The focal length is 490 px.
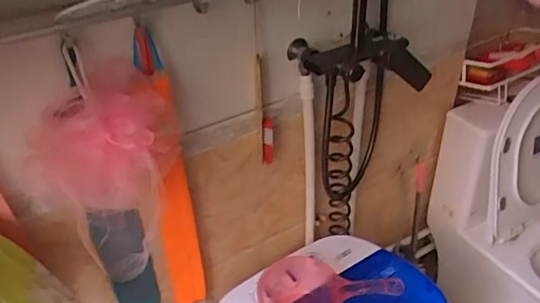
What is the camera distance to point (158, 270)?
35.04 inches

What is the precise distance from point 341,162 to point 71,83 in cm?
54.7

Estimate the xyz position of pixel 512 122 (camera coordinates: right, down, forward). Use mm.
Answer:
(552, -65, 1118)

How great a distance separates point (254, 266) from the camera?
1082 mm

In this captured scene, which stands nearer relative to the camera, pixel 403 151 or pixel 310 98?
pixel 310 98

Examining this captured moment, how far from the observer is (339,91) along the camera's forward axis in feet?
2.86

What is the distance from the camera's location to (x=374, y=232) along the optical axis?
1.32 m

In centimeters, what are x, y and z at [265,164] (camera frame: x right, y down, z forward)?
(-0.8, 2.4, 92.0)

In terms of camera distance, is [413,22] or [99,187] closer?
[99,187]

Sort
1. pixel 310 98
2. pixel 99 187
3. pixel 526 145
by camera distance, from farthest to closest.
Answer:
pixel 526 145 > pixel 310 98 > pixel 99 187

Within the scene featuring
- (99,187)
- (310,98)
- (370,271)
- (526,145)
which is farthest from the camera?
(526,145)

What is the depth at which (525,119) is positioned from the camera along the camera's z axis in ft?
3.70

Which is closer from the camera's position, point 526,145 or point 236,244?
point 236,244

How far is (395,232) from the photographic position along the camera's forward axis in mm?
1360

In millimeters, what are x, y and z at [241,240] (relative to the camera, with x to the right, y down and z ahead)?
(-59, 183, 1013)

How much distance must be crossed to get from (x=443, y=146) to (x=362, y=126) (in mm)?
331

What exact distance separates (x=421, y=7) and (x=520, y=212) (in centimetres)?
61.5

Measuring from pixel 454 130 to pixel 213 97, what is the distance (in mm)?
660

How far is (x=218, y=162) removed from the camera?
0.86 m

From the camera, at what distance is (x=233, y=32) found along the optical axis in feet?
1.90

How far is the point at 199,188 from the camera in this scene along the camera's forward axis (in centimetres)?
87.6

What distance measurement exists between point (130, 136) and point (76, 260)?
1.109ft

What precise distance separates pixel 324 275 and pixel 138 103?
559 mm
